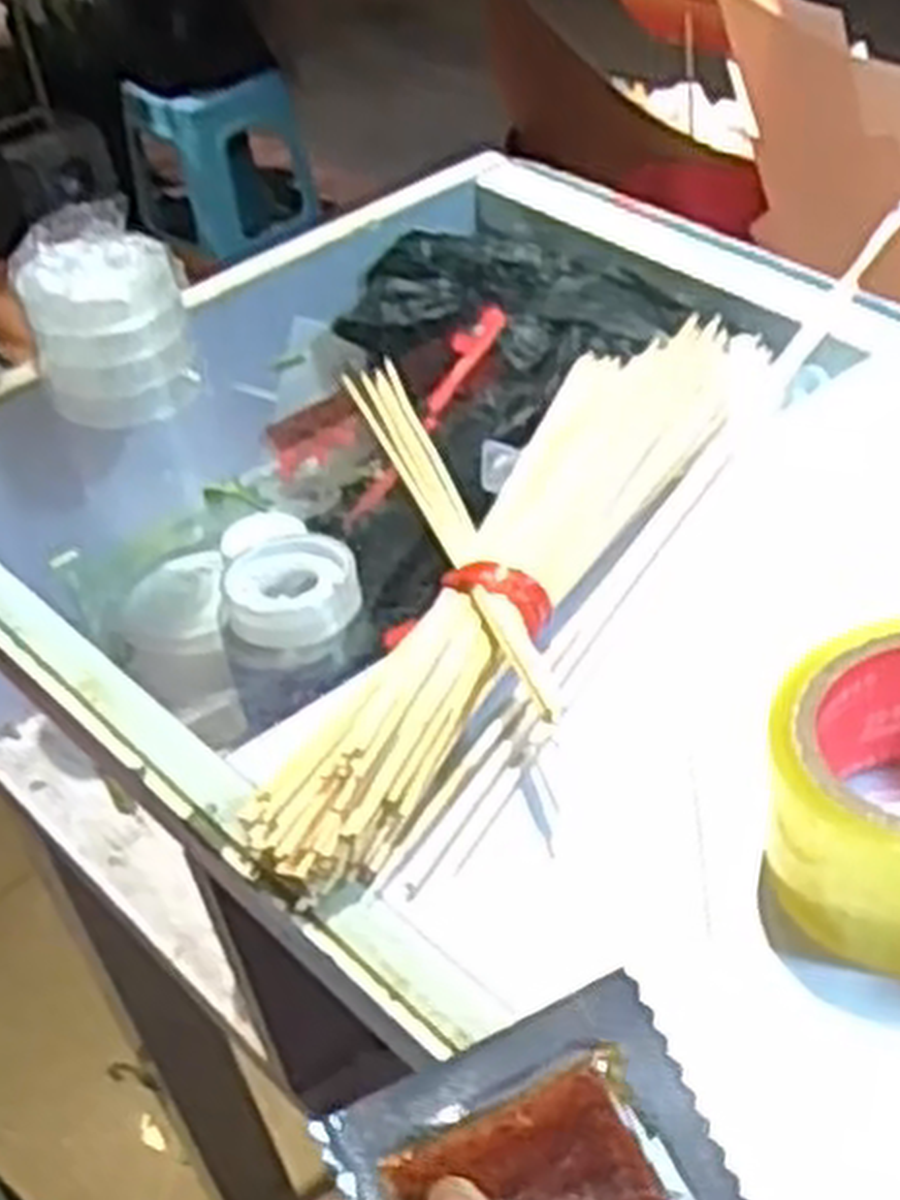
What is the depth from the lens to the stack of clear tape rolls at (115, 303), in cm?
68.1
